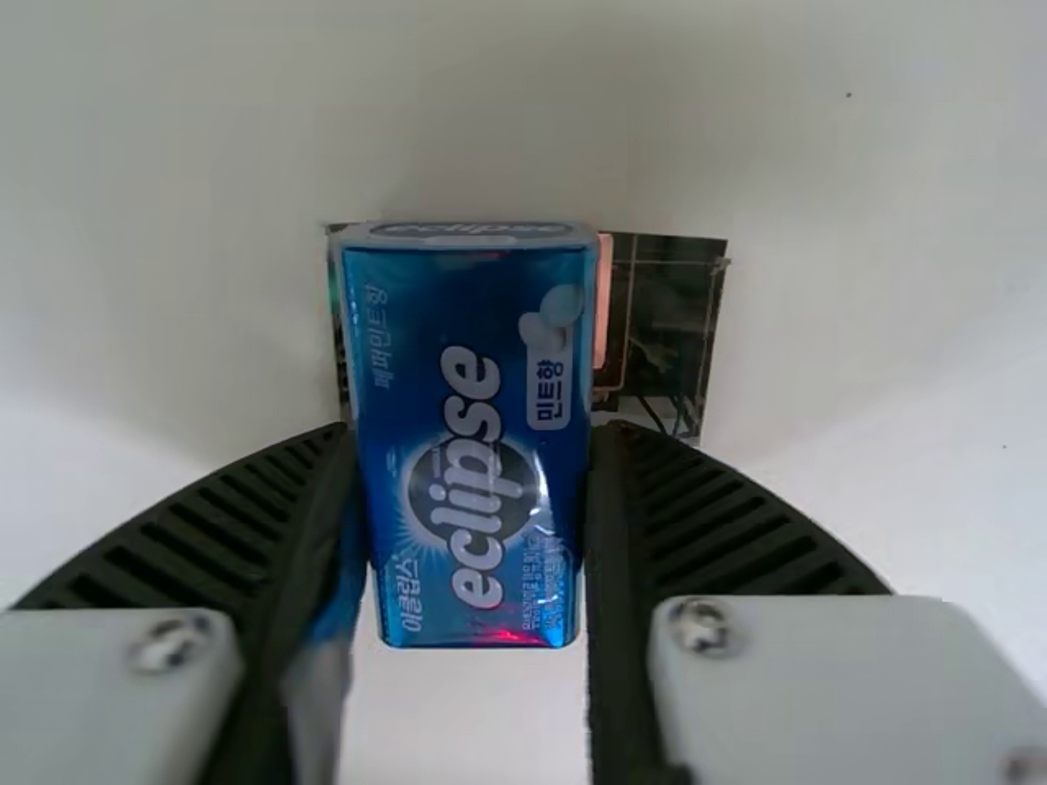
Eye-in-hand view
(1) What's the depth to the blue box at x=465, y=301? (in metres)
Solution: 0.094 m
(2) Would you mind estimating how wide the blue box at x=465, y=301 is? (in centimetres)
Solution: 3.8 cm
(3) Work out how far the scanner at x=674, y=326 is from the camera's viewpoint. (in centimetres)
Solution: 11.5 cm
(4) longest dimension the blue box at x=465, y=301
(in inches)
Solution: 3.0 in
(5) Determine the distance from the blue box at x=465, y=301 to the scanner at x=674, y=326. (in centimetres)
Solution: 4.2 cm
